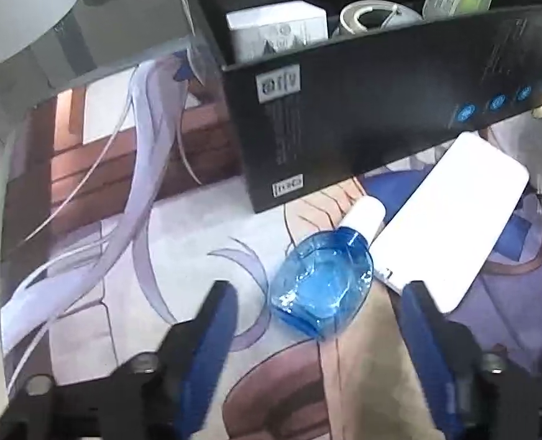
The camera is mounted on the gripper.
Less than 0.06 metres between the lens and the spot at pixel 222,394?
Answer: nope
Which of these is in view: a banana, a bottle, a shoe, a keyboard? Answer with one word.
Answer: Bottle
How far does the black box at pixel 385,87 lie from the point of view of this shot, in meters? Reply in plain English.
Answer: Approximately 0.12 metres.
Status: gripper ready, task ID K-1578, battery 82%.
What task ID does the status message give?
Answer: K-1578
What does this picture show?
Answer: A gripper is positioned around a small blue bottle with a white cap, next to a flat white object and a black box on an illustrated surface.
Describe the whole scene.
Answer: A small clear blue bottle with a white cap lies on a surface printed with a colorful illustration, between the dark jaws of a gripper. A flat white rectangular object lies to its right. Behind them is a black box with a few items inside, including a white box and a round ring-shaped item.
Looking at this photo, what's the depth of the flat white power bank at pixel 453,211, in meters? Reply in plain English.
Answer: Depth: 0.14 metres.
